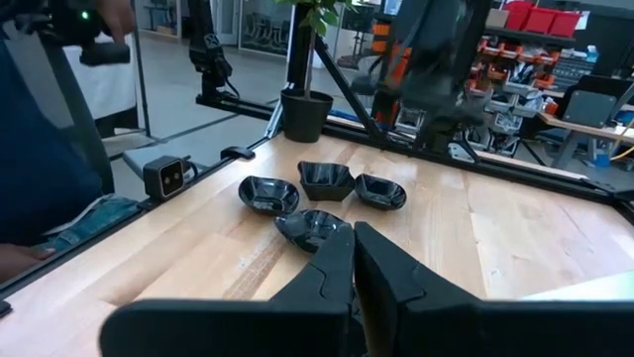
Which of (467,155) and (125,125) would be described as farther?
(125,125)

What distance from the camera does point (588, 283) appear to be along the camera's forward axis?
41.0 centimetres

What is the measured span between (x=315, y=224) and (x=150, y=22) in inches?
218.27

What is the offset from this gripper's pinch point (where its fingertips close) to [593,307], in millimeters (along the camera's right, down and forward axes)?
(19, -5, -75)

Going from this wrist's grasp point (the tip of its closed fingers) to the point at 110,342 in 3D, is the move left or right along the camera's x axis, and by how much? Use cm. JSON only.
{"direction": "left", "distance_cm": 3.4}

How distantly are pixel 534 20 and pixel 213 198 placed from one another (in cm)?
224.4

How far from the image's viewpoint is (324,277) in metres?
0.07

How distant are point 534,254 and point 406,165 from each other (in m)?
0.30

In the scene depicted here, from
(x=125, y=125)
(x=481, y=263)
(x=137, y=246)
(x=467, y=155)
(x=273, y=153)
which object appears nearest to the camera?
(x=137, y=246)

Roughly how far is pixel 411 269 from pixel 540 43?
2405 millimetres

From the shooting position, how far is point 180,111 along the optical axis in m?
3.04

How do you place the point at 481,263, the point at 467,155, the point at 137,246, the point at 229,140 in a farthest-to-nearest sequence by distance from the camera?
the point at 229,140 > the point at 467,155 > the point at 481,263 > the point at 137,246

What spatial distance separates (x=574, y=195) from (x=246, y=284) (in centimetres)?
71.5

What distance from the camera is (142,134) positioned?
2.53 meters

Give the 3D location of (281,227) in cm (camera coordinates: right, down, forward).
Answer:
(-4.4, 5.6, 38.0)

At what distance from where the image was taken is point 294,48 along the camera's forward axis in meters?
0.71

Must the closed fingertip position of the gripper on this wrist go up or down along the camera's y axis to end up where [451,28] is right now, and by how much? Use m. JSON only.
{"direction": "up", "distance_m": 0.179}

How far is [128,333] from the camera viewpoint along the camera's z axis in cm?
3.4

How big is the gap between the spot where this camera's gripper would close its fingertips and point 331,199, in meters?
0.40

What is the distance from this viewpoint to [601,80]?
73.87 inches

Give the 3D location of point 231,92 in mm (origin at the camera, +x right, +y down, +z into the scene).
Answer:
(-240, -242, 879)

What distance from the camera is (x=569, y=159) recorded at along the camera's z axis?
2.39m

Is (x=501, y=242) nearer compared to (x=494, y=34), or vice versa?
(x=501, y=242)

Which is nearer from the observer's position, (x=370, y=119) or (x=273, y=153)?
(x=273, y=153)

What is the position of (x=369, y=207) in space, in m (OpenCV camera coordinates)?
(0.079, 0.043, 0.504)

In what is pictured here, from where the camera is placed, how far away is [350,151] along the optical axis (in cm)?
72.0

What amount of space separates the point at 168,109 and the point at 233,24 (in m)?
2.41
